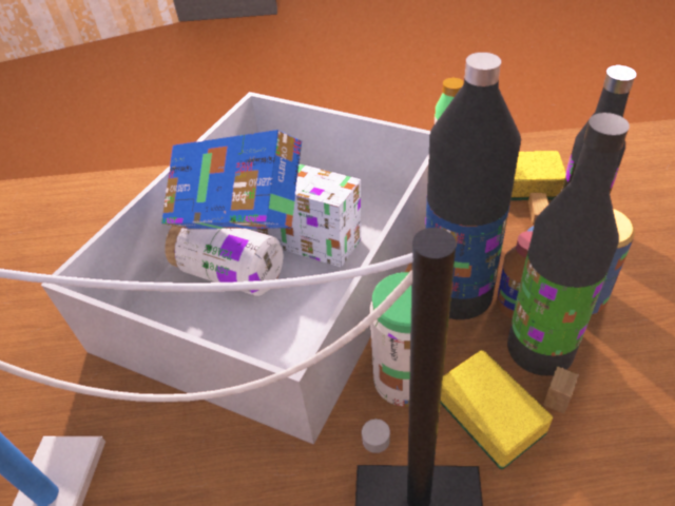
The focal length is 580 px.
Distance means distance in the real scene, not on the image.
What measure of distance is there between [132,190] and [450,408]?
593mm

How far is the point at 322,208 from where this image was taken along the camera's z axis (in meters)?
0.70

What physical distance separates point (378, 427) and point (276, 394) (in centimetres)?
11.2

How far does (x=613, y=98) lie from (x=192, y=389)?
563 millimetres

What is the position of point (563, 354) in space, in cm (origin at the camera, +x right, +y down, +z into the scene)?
(23.9, 10.8, 59.4)

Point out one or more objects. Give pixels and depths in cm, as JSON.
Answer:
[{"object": "block", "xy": [537, 205], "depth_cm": 78.8}, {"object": "jar", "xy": [225, 255], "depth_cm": 69.4}, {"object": "sponge", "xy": [494, 409], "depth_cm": 56.2}, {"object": "bottle", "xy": [569, 256], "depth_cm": 49.2}]

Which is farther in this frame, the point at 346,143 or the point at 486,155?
the point at 346,143

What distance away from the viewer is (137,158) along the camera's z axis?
81.68 inches

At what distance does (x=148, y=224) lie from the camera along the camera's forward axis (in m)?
0.72

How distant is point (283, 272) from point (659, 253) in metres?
0.50

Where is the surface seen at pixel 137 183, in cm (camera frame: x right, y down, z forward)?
(-30.8, -10.7, 91.7)

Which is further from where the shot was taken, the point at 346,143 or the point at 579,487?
the point at 346,143

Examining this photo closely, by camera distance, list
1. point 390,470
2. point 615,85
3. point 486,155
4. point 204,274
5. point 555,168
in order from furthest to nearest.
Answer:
point 555,168 → point 204,274 → point 615,85 → point 390,470 → point 486,155

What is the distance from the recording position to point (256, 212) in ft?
1.94

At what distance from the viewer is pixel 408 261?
298 millimetres

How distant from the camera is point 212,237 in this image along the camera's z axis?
0.71m

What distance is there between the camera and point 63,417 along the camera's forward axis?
640 mm

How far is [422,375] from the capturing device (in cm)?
36.0
